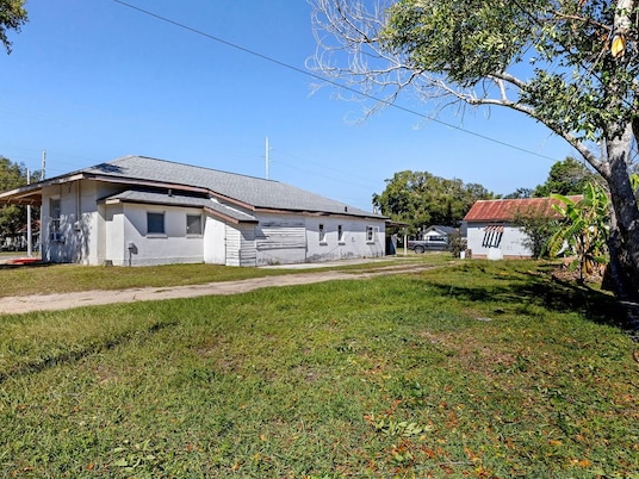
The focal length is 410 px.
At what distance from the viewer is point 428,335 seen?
6.12m

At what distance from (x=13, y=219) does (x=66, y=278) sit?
39557 millimetres

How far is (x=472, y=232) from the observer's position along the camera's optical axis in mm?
32349

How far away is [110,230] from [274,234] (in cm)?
770

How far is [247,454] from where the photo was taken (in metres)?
2.90

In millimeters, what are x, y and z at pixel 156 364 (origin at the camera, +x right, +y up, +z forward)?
(-1853, -1417, 4538)

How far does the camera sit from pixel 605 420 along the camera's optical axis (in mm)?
3644

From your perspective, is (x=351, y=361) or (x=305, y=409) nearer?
(x=305, y=409)

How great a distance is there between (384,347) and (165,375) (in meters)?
2.73

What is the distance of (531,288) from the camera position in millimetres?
12254

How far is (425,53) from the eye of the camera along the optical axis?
293 inches

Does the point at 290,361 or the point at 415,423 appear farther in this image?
the point at 290,361

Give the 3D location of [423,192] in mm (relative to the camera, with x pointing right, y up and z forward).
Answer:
(15008, 6794, 59556)

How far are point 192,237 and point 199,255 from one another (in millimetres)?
947

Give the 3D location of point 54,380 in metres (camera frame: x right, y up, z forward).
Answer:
(-2.70, -1.44, 4.02)

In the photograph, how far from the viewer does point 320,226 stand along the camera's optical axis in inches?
967

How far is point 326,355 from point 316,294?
479 centimetres

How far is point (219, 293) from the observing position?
10.0 metres

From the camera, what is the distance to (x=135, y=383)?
4006 millimetres

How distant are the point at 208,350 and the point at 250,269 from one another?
11849mm

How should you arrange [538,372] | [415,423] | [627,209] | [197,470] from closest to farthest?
[197,470], [415,423], [538,372], [627,209]

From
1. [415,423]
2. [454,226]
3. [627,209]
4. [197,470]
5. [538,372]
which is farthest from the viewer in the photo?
[454,226]

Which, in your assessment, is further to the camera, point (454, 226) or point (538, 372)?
point (454, 226)
